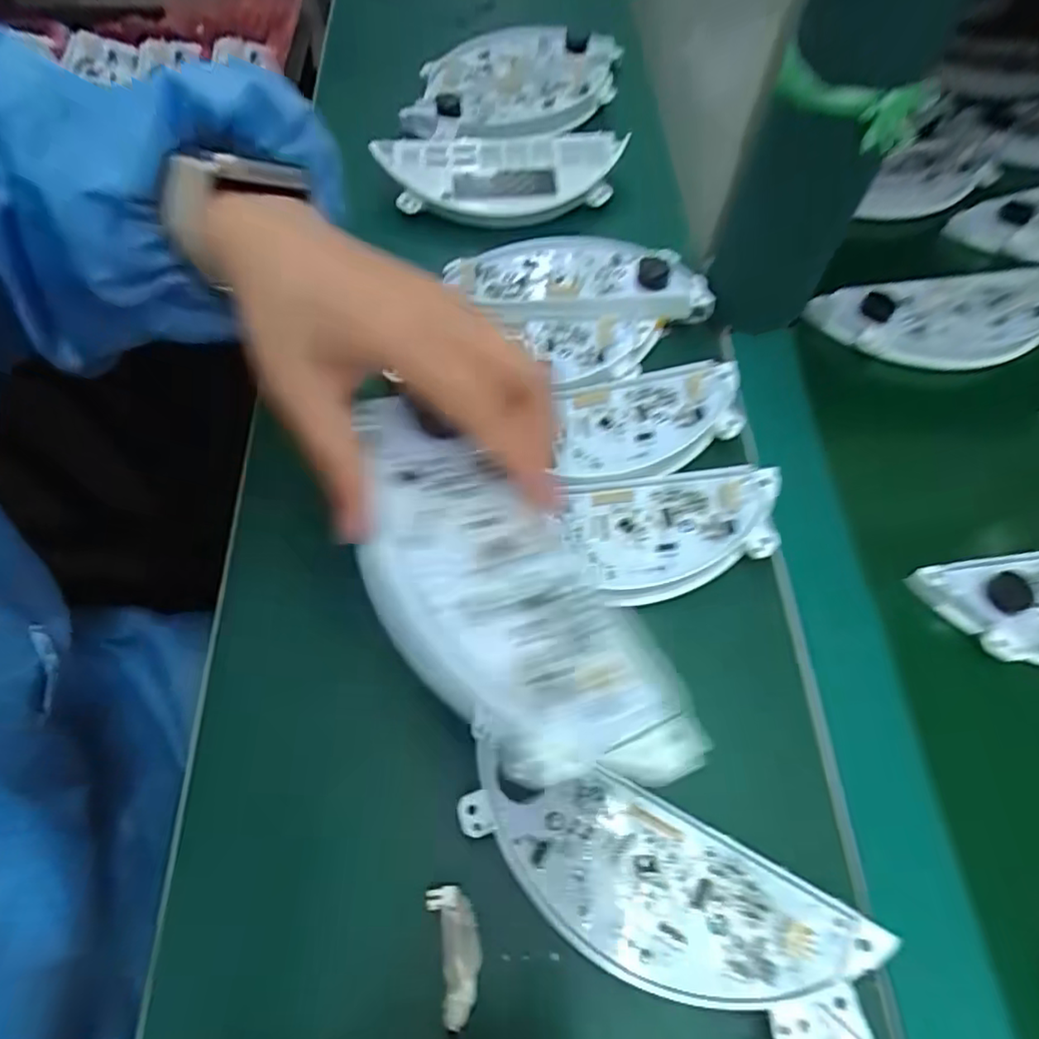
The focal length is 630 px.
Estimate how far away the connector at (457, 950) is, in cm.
25.2
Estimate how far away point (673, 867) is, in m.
0.245
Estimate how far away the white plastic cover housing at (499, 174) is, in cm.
46.4
